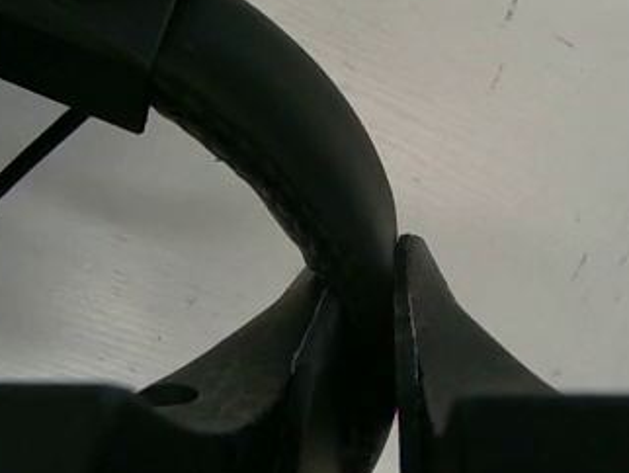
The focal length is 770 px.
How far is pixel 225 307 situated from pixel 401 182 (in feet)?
0.319

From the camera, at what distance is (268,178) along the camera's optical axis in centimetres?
9.9

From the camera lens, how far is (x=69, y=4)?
8.8 centimetres

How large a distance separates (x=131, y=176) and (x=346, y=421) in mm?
240

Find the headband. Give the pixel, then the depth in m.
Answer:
[254,79], 0.095 m

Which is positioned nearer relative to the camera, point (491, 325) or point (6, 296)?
point (6, 296)

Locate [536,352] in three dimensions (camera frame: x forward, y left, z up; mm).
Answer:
(380, -111, -58)

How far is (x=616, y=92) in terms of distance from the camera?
362 millimetres

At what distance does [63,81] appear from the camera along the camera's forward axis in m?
0.092

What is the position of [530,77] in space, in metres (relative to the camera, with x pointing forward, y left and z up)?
(0.354, -0.103, 0.076)

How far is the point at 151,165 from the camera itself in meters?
0.336

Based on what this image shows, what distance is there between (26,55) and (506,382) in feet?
0.218

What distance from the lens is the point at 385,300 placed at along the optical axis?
113 mm

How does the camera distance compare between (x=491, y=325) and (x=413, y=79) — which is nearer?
(x=413, y=79)

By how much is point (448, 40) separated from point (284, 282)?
0.134m

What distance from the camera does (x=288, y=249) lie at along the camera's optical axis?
352mm

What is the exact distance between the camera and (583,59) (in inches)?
14.03

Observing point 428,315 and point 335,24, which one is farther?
point 335,24
